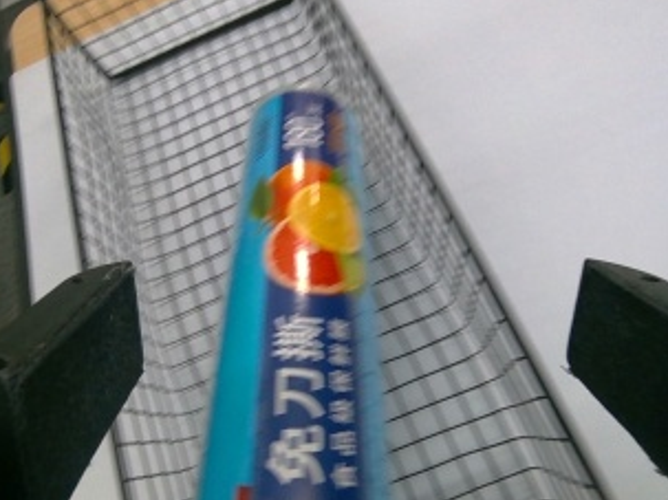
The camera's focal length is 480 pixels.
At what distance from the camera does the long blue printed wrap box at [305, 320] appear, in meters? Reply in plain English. The distance from the camera to the long blue printed wrap box at [305, 320] is 0.146 meters.
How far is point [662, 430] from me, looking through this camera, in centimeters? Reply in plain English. The z-distance from the camera to point [662, 430] is 7.8 centimeters.
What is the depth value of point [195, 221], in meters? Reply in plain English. From the viewpoint of this photo, point [195, 221] is 0.281 meters away.
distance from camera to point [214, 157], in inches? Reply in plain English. In this image, the depth of point [214, 157] is roughly 11.6 inches.
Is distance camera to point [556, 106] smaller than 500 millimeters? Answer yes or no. yes
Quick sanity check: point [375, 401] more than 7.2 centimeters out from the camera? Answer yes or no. yes
